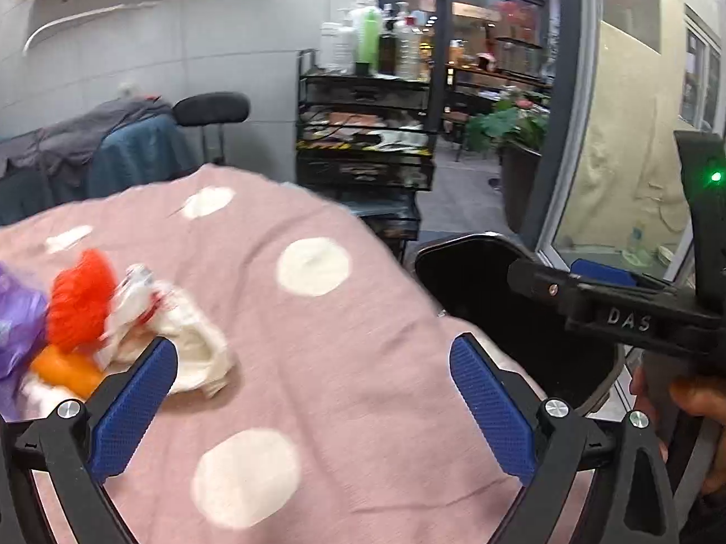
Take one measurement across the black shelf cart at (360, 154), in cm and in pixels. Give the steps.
Real size: about 31.8 cm
Endpoints: (295, 153), (432, 157)
Size in the image = sqrt((432 - 295)^2 + (157 - 153)^2) = 137 px
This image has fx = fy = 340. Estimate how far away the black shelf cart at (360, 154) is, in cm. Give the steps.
Distance from the camera = focal length * real size / size in the image = 340 * 31.8 / 137 = 78.9 cm
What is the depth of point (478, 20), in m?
3.324
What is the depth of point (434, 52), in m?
3.656
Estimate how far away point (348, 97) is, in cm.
82.4
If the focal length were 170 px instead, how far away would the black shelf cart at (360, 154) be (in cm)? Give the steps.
Distance from the camera = focal length * real size / size in the image = 170 * 31.8 / 137 = 39.5 cm
